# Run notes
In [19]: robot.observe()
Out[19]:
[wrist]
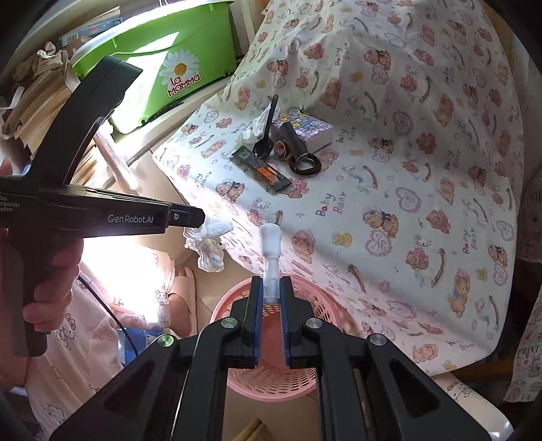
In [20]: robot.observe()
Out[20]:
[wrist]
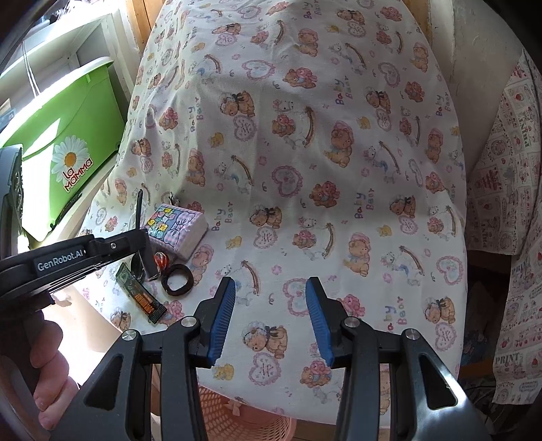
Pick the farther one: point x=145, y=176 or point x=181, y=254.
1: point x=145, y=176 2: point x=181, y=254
1
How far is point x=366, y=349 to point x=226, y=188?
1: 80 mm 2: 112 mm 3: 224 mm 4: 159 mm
3
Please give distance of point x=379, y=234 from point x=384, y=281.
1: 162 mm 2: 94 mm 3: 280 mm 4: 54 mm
4
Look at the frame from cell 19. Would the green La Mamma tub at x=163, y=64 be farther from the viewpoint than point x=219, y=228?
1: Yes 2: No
1
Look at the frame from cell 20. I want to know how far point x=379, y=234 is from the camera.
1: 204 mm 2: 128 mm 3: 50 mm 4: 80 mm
1
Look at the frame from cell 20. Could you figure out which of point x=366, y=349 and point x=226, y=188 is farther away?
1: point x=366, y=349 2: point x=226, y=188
2
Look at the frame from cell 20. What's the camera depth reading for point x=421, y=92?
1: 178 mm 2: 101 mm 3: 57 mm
1
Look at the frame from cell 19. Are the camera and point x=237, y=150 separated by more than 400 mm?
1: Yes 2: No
2
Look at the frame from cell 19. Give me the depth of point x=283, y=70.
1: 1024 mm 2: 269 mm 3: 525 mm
2
